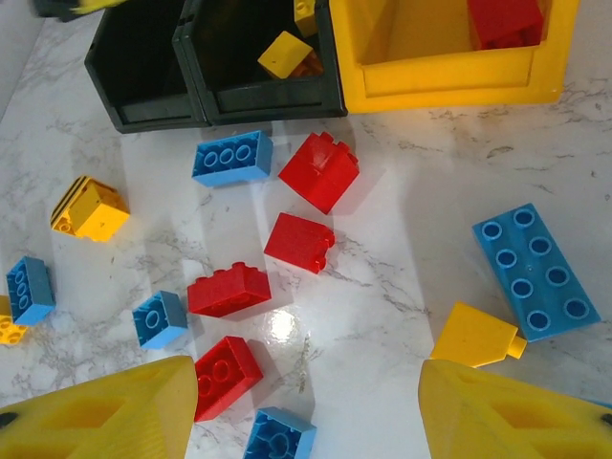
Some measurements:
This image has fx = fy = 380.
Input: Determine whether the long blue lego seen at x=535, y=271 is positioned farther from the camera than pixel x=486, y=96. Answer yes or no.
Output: No.
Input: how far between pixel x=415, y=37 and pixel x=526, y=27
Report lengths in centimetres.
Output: 8.3 centimetres.
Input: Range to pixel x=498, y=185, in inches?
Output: 8.7 inches.
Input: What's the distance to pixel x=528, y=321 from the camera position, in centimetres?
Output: 17.3 centimetres.
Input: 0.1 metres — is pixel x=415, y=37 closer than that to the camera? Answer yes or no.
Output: No.
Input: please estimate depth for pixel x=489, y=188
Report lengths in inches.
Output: 8.7 inches.
